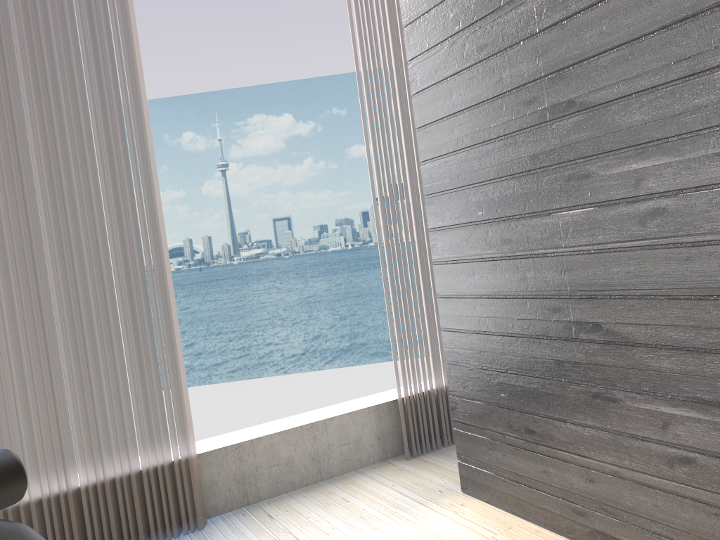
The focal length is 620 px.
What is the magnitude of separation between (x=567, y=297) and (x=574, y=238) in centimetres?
18

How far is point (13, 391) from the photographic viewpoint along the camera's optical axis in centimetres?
207

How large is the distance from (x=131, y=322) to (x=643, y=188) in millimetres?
1731

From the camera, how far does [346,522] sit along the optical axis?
2.26 metres

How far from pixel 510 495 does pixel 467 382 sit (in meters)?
0.40

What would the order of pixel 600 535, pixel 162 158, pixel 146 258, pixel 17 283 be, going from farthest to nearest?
pixel 162 158 → pixel 146 258 → pixel 17 283 → pixel 600 535

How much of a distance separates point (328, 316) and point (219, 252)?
21.0ft

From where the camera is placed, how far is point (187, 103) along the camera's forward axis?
3138 centimetres

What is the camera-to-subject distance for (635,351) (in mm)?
1631

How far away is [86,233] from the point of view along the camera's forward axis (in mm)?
2220

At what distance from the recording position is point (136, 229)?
7.52 feet

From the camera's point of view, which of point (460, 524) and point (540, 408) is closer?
point (540, 408)

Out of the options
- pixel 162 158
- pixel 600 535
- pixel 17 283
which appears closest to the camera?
pixel 600 535

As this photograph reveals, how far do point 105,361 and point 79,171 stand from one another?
680 millimetres

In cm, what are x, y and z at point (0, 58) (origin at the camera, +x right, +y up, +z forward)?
(-121, 71, 209)

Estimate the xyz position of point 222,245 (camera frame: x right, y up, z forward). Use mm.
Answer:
(-6964, 1265, 31592)

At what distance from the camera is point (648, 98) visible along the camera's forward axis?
151 centimetres

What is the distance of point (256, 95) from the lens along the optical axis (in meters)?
31.3

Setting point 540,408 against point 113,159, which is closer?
point 540,408

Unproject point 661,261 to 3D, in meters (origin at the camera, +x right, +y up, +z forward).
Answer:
(0.74, 0.02, 1.53)

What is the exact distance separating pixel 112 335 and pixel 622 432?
1697 millimetres

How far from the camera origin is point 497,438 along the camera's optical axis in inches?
85.1
